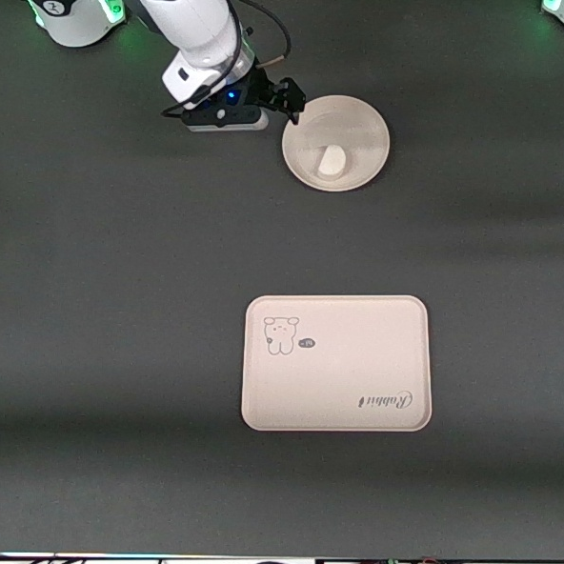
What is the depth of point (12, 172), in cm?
117.5
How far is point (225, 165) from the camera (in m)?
1.164
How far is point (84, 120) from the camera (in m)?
1.208
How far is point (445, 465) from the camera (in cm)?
96.7
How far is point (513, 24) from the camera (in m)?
1.244
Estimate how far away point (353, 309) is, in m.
1.052
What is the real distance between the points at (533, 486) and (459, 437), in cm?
12.8
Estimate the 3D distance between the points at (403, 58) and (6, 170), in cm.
79.1
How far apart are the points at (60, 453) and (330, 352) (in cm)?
46.0
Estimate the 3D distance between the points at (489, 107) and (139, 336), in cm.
76.2
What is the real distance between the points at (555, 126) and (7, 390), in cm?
107.1
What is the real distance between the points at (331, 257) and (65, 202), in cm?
50.4
